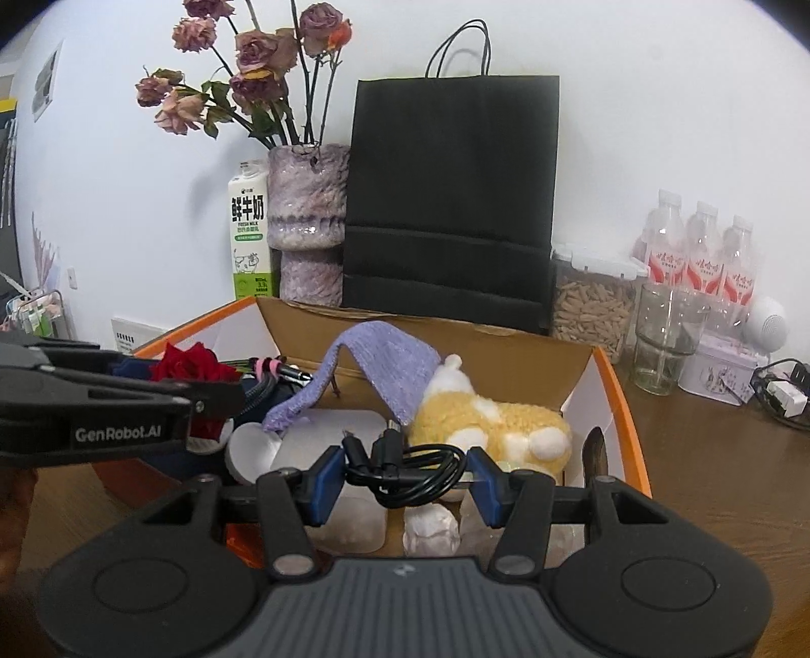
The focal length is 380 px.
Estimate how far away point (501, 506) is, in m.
0.092
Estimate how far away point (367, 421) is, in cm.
22.9
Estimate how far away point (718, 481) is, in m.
0.222
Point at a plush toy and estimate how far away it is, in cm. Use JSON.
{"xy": [519, 435], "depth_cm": 20.7}
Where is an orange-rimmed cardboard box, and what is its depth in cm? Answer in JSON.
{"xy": [507, 364], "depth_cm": 30.3}
